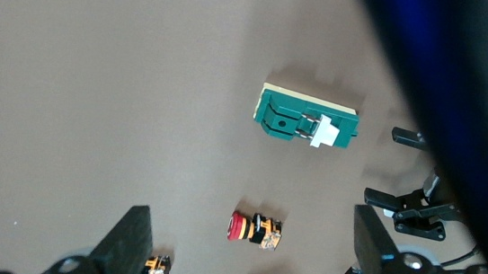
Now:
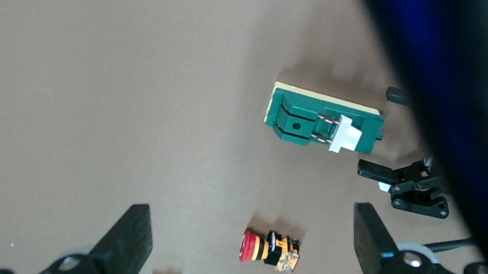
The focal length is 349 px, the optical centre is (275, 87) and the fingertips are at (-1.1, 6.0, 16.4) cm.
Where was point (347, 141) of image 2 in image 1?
[326, 138]
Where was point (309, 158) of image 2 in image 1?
[292, 151]
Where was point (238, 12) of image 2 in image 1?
[232, 17]
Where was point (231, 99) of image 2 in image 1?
[223, 97]
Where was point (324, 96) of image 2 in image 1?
[307, 96]
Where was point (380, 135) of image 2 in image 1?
[356, 132]
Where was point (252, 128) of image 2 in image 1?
[242, 123]
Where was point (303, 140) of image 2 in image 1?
[287, 136]
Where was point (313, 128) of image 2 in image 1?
[296, 125]
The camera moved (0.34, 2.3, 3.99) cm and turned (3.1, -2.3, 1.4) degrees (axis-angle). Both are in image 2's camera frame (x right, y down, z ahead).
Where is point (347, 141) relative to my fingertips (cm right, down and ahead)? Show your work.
Match in image 1: (326, 138)
Lens distortion: small
Without the rotation = (326, 138) rotated by (-3.1, 2.3, -1.4) degrees = (342, 156)
Shift in y = 156 − 141 = 15 px
Pixels from centre = 156 − 87 = 69 px
Depth = (focal length × move down − pixels from centre × move ahead) ÷ shift = (349 × 2.3 − 69 × 3.99) ÷ 15 = (802.7 − 275.31) ÷ 15 = 527.39 ÷ 15 = 35.2 cm
Right of the camera = (x − centre x) × depth ÷ focal length = (347 − 275) × 35.2 ÷ 349 = 7.3 cm
Down from the camera = (y − centre y) × depth ÷ focal length = (141 − 87) × 35.2 ÷ 349 = 5.4 cm
From the fingertips = (right, down, depth) − fingertips = (7.3, 5.4, 35.2) − (-1.1, 6.0, 16.4) = (8.4, -0.6, 18.8) cm
Between the fingers? no
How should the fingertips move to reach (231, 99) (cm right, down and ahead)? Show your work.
Match in image 1: (223, 97)
Lens distortion: small
Without the rotation = (223, 97) rotated by (-3.1, 2.3, -1.4) degrees = (238, 117)
Shift in y = 117 − 99 = 18 px
Pixels from centre = 117 − 87 = 30 px
Depth = (focal length × move down − pixels from centre × move ahead) ÷ shift = (349 × 2.3 − 30 × 3.99) ÷ 18 = (802.7 − 119.7) ÷ 18 = 683 ÷ 18 = 37.9 cm
Right of the camera = (x − centre x) × depth ÷ focal length = (231 − 275) × 37.9 ÷ 349 = -4.8 cm
Down from the camera = (y − centre y) × depth ÷ focal length = (99 − 87) × 37.9 ÷ 349 = 1.3 cm
From the fingertips = (right, down, depth) − fingertips = (-4.8, 1.3, 37.9) − (-1.1, 6.0, 16.4) = (-3.7, -4.7, 21.5) cm
Between the fingers? no
